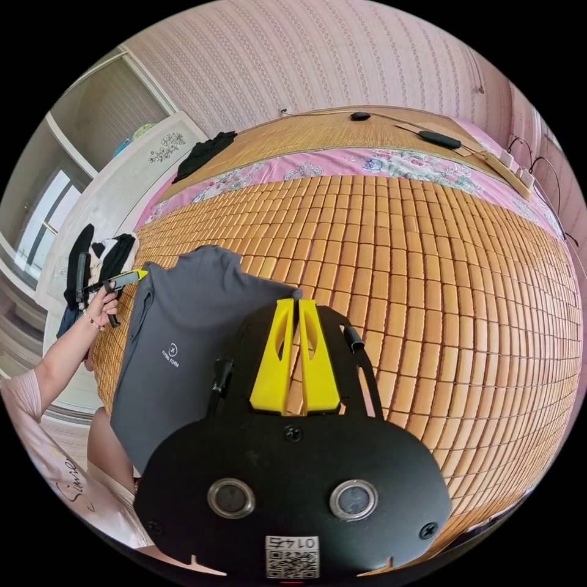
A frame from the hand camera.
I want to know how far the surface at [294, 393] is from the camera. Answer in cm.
17.3

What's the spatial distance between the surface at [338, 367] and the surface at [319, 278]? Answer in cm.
15.7

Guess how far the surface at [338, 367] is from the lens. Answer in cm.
7.0

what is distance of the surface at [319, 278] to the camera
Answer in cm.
21.7

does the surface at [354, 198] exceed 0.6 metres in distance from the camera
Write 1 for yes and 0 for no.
0

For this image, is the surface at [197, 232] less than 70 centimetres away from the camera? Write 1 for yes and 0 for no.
1

